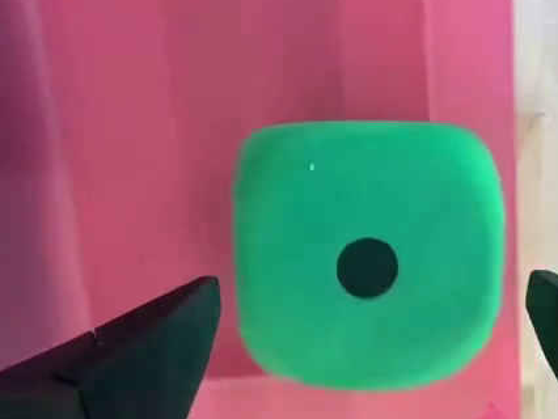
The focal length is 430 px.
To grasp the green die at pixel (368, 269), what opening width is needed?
about 7.6 centimeters
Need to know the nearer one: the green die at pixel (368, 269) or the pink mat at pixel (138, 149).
the green die
